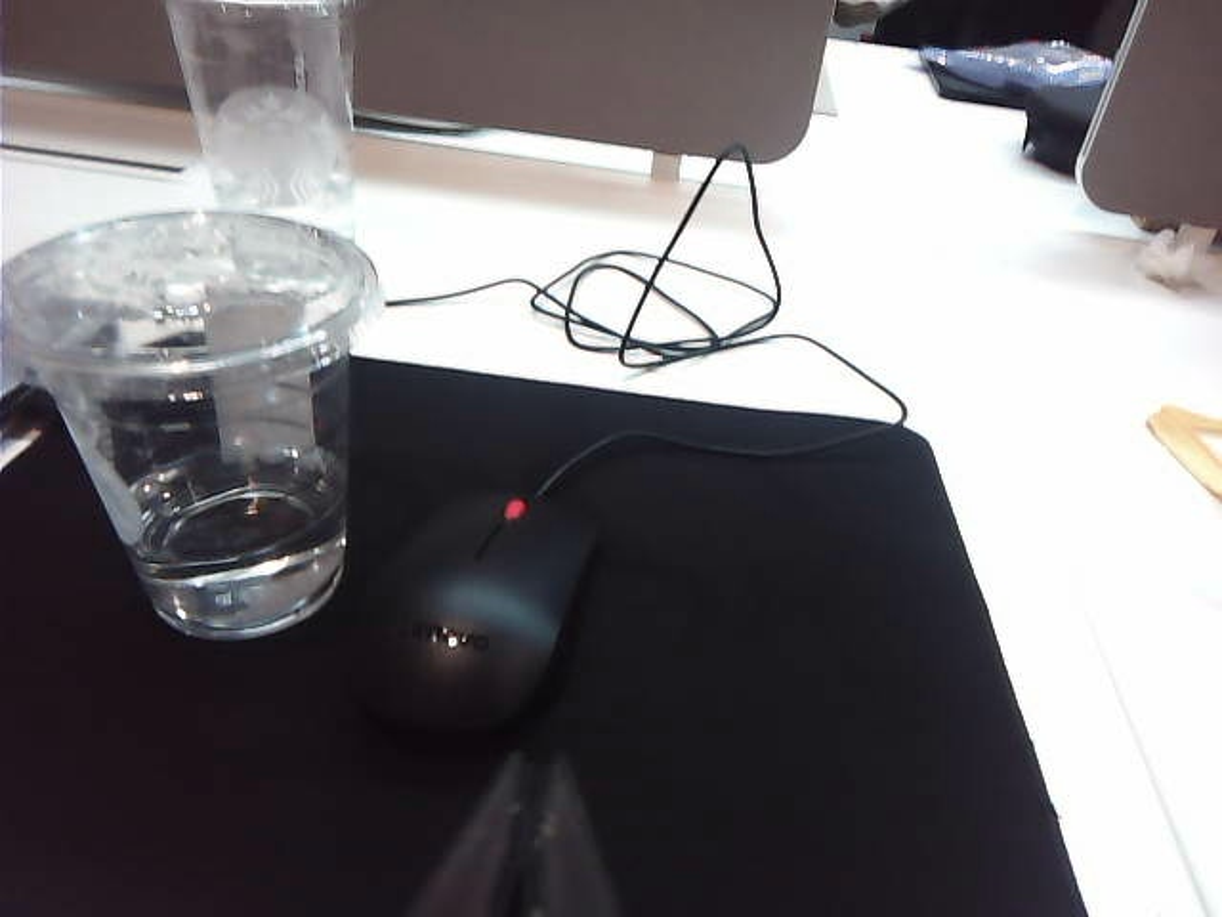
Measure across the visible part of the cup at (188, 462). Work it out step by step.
Physical span ≈ 12.4 cm
Endpoints: (188, 213), (188, 633)
Span in pixels = 633 - 213 = 420 px
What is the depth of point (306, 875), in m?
0.21
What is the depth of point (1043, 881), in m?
0.23
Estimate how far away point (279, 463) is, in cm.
23.5
